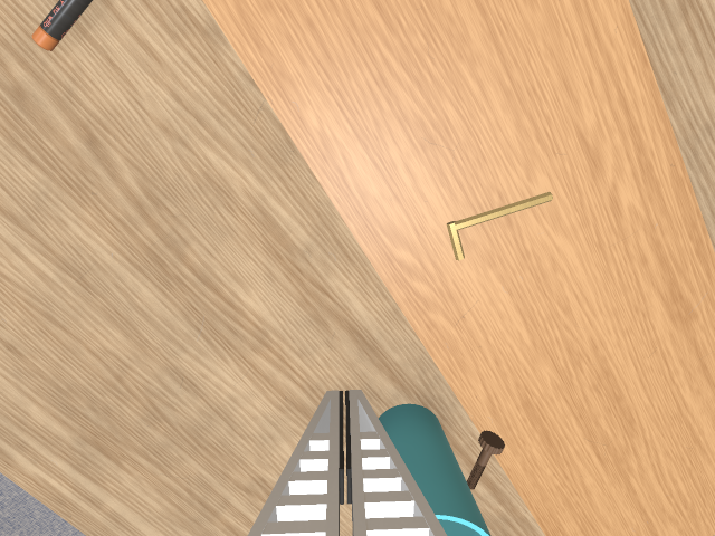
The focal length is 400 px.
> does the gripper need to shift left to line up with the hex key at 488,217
No.
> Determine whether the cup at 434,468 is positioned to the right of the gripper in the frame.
Yes.
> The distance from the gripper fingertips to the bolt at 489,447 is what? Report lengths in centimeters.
About 22.6 centimeters.
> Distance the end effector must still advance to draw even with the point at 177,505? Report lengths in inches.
About 6.2 inches.
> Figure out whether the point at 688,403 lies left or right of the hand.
Right.
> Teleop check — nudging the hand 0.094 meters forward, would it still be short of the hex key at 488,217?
Yes.
